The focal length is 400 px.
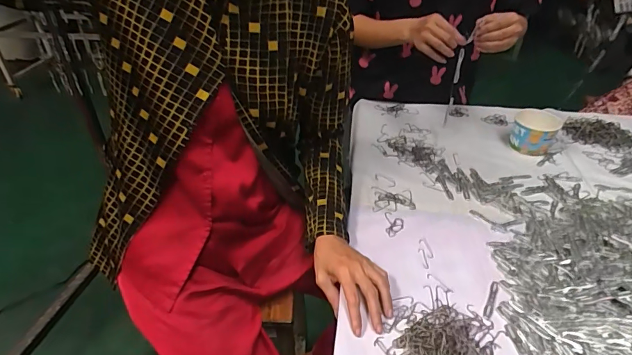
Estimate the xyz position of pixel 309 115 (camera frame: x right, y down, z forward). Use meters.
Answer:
(-0.011, -0.106, 0.678)

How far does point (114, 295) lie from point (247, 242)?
42.86 inches

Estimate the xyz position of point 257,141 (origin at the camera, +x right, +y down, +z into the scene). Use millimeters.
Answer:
(-91, -57, 621)

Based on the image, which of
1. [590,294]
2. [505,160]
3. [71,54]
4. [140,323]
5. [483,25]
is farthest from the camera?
[71,54]

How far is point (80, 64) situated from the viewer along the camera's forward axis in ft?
3.650

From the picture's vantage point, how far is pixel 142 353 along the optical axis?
1.272 meters

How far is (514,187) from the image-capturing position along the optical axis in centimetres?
76.1

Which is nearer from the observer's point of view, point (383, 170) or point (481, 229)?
point (481, 229)

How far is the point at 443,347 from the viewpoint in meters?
0.481

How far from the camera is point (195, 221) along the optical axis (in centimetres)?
60.8

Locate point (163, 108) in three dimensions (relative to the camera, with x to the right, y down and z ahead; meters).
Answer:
(-0.209, -0.095, 0.545)

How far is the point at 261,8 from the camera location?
0.535 m

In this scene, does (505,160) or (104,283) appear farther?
(104,283)

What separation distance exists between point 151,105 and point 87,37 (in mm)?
677

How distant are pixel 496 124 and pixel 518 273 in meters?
0.491

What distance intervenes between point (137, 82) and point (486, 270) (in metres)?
0.571

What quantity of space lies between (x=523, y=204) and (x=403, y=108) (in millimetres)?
414

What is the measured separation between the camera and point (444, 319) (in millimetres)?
529

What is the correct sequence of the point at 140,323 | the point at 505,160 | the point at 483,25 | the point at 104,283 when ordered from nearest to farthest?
1. the point at 140,323
2. the point at 483,25
3. the point at 505,160
4. the point at 104,283

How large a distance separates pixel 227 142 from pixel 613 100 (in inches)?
44.05

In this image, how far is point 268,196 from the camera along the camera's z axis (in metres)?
0.708

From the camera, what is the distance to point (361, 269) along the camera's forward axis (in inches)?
21.57

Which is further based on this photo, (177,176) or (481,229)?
(481,229)
